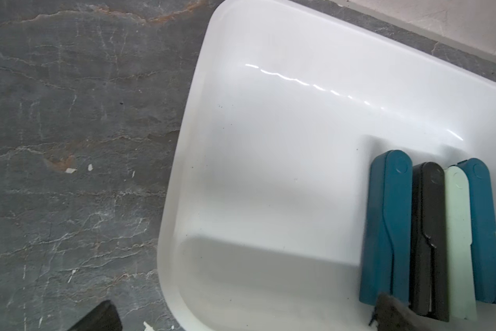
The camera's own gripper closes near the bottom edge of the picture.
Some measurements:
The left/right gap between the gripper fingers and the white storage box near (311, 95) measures 66 mm to the right.
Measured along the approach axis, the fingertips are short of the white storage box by 222 mm.
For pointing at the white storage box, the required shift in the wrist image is up.
